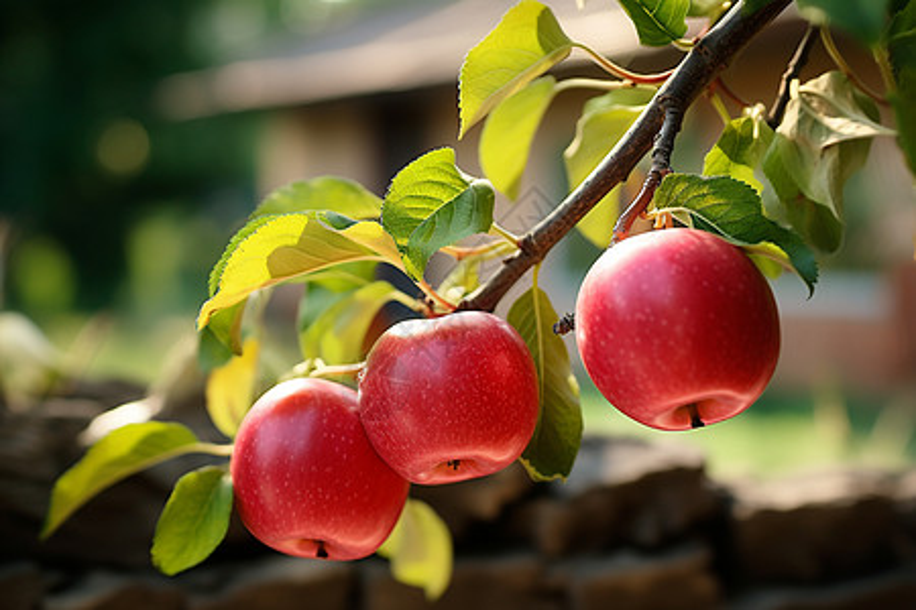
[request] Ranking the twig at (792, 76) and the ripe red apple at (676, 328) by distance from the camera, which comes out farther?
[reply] the twig
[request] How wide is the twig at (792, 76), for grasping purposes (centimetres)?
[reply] 0.5 centimetres
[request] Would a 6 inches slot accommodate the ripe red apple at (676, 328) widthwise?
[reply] yes
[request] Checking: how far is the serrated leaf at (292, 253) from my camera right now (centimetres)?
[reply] 49.8 centimetres
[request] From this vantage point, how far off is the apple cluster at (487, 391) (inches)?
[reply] 19.1 inches
